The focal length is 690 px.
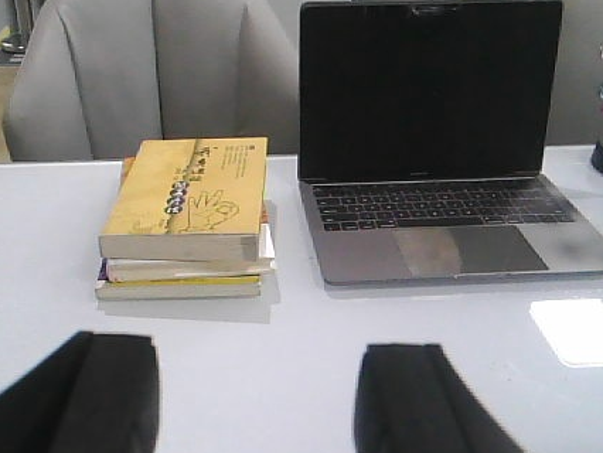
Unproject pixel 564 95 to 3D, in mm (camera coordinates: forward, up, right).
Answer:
(1145, 210, 420)

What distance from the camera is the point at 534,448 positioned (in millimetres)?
511

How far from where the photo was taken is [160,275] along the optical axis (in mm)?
637

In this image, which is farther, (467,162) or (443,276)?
(467,162)

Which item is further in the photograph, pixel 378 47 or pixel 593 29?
pixel 593 29

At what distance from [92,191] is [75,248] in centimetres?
12.3

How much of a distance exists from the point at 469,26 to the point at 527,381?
1.376ft

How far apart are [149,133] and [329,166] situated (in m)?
0.43

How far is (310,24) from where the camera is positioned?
0.77 metres

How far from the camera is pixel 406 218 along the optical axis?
76.6cm

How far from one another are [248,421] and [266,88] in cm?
68.2

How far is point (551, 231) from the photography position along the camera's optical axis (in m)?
0.75

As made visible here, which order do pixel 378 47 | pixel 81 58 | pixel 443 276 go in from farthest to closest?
pixel 81 58 → pixel 378 47 → pixel 443 276

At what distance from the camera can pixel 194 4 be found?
110.4cm

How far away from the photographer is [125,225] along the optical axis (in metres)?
0.63

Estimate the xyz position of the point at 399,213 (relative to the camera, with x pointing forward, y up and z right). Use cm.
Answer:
(77.8, 1.5, 10.9)

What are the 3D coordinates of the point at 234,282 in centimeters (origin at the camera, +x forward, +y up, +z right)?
(64.4, -5.2, -6.3)

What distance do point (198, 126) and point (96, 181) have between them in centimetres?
34.8

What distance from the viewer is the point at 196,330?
1.991 feet

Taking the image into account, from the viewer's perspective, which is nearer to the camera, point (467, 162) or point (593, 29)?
point (467, 162)

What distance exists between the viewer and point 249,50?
43.36 inches

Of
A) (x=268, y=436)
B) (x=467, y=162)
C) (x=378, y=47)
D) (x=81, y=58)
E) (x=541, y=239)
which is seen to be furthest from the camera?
(x=81, y=58)

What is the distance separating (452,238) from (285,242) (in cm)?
17.4
